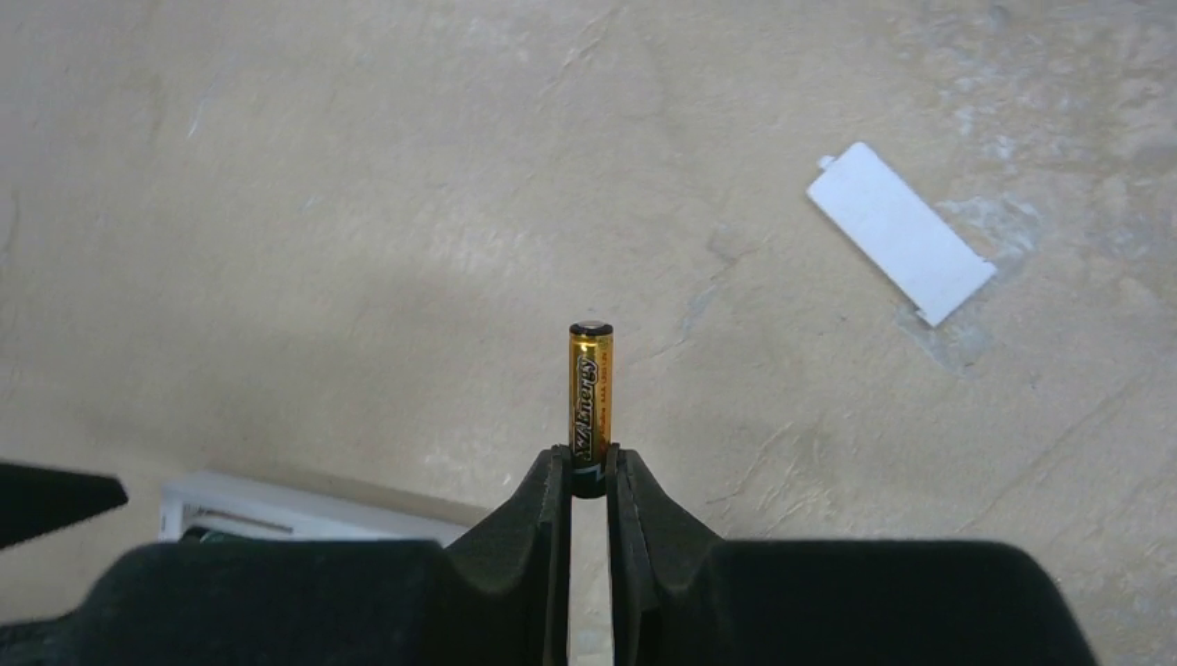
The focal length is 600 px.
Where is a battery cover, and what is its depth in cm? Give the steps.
Position in the image: (904, 231)
Endpoints: (824, 158), (965, 299)
Size in pixels = √((965 − 824)² + (299 − 158)²) = 199 px
Real size ≈ 6.4 cm
Distance from the camera = focal length × real size ÷ size in pixels = 600 × 6.4 ÷ 199 = 19.3 cm
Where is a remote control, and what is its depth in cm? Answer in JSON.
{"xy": [299, 504], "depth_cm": 22.4}
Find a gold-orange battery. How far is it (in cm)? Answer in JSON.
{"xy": [589, 390], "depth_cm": 13.9}
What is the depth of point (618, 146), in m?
0.208
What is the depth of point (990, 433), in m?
0.198
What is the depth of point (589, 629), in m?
0.226
